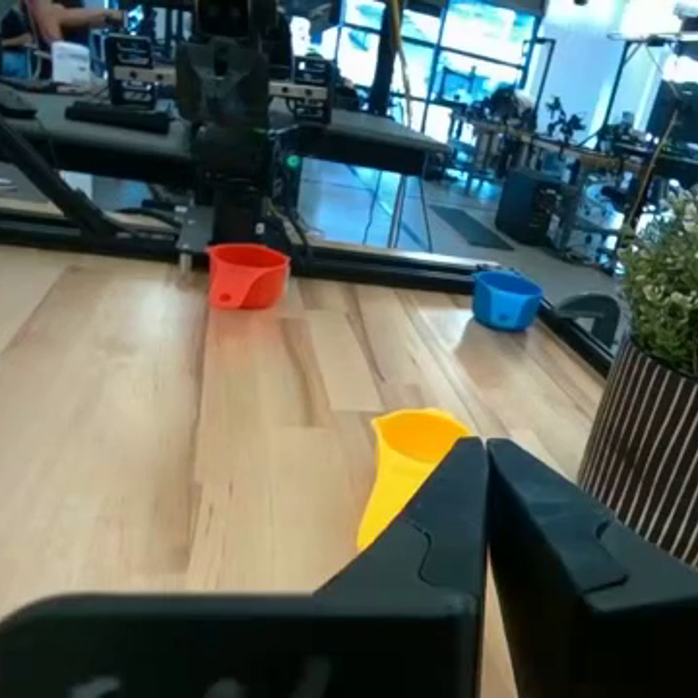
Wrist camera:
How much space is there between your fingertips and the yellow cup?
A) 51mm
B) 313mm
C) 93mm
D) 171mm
B)
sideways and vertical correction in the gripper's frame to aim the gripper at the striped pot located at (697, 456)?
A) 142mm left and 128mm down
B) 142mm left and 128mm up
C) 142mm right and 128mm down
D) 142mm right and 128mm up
C)
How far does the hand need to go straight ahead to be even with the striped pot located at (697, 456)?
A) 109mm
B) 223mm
B)
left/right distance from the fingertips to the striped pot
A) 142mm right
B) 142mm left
A)
